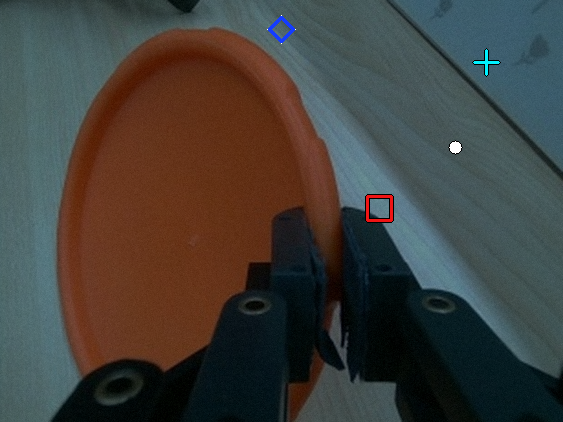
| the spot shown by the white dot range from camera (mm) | 229 |
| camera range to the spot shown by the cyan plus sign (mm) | 234 |
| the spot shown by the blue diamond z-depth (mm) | 300 |
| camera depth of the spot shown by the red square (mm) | 209 |
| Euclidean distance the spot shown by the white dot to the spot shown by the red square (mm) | 64 |
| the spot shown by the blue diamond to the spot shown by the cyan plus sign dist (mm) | 147 |
